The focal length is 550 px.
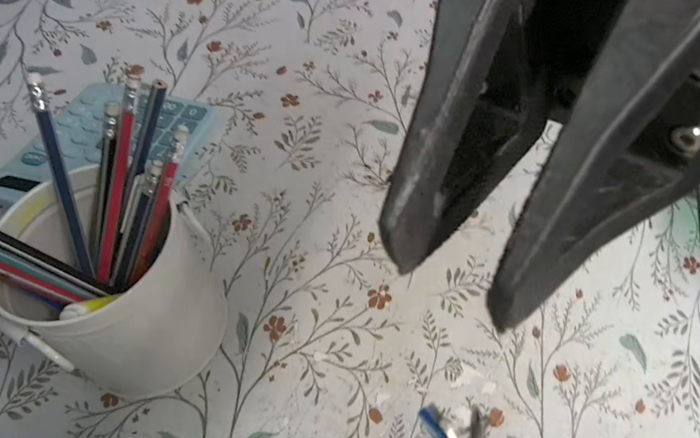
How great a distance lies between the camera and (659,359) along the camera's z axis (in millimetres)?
376

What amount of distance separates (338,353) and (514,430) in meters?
0.131

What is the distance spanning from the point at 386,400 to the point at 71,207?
0.725ft

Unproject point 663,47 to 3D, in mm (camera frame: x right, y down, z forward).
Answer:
(60, -31, 96)

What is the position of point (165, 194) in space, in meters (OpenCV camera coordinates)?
(-0.098, -0.014, 0.339)

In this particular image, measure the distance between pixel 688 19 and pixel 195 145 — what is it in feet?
1.499

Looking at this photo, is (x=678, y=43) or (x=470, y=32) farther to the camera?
(x=470, y=32)

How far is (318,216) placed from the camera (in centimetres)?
46.8

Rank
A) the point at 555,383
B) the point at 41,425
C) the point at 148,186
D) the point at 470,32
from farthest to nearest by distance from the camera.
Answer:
the point at 41,425 > the point at 555,383 > the point at 148,186 > the point at 470,32

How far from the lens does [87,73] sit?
573mm

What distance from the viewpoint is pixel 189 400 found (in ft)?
1.321

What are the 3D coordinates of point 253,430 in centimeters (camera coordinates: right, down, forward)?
(-5.7, 12.6, 38.7)

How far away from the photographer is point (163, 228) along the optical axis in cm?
35.9

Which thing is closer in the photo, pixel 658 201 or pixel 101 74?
pixel 658 201

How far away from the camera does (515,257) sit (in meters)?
0.099

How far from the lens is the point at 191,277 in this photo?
363 millimetres

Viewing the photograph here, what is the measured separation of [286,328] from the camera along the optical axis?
0.421 metres

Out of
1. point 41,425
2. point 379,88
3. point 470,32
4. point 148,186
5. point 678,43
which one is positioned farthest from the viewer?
point 379,88

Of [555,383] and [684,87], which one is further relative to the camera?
[555,383]

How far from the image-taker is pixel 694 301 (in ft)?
1.297

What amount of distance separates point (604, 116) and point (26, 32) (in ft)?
2.101

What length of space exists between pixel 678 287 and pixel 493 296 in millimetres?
382

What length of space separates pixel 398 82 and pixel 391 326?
0.777 ft
